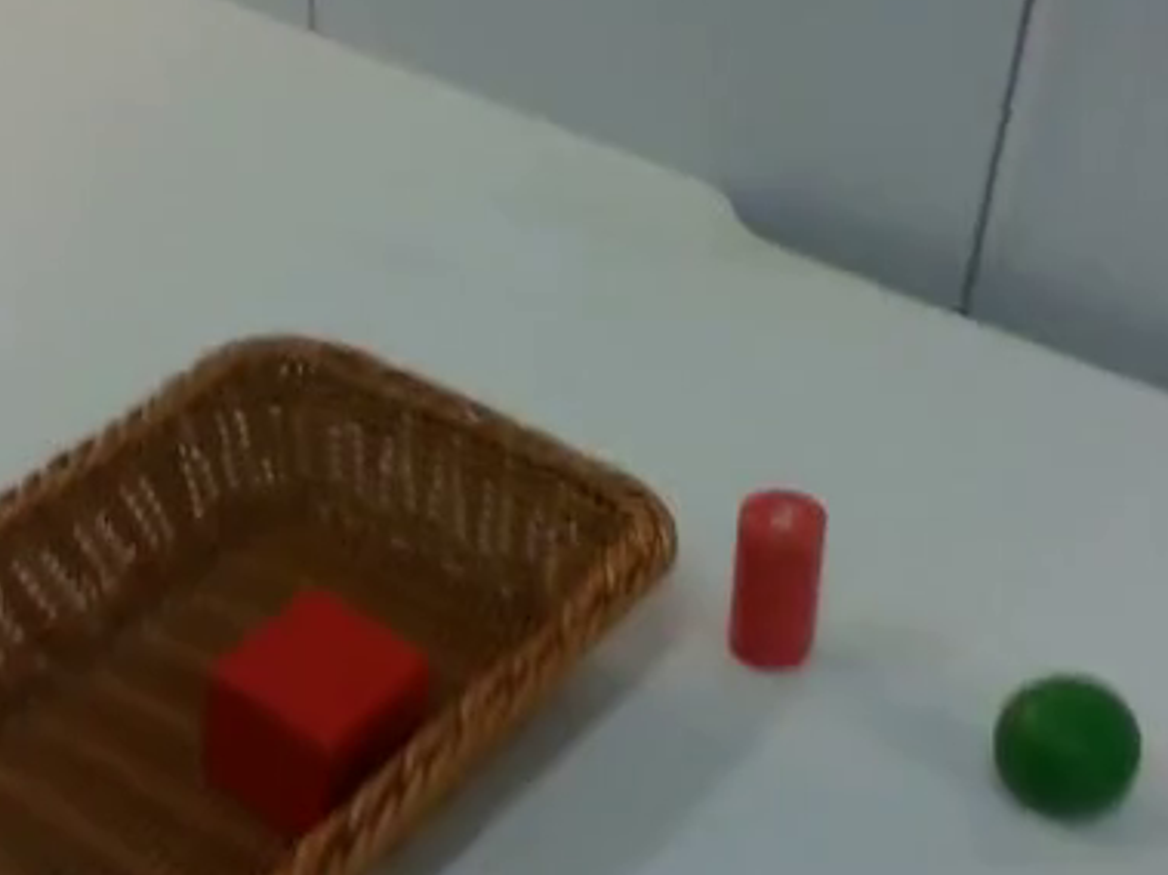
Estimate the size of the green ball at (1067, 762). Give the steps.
Physical size ≈ 4.4 cm
Edge pixels: (1067, 676), (1067, 818)
Apparent size = 818 - 676 = 142 px
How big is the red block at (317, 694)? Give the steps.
Physical size ≈ 7.0 cm
Edge pixels: (221, 787), (386, 630)
Apparent size = sqrt((386 - 221)^2 + (787 - 630)^2) = 228 px
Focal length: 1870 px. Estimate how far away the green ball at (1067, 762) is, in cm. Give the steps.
Distance = focal length * physical size / apparent size = 1870 * 4.4 / 142 = 57.9 cm
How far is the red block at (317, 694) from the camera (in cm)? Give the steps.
Distance = focal length * physical size / apparent size = 1870 * 7.0 / 228 = 57.4 cm
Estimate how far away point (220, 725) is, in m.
0.560
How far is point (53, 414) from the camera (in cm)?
76.0
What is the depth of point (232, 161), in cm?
93.3
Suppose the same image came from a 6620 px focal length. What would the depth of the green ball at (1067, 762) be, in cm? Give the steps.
Distance = focal length * physical size / apparent size = 6620 * 4.4 / 142 = 205.1 cm
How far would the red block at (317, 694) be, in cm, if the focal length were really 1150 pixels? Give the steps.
Distance = focal length * physical size / apparent size = 1150 * 7.0 / 228 = 35.3 cm
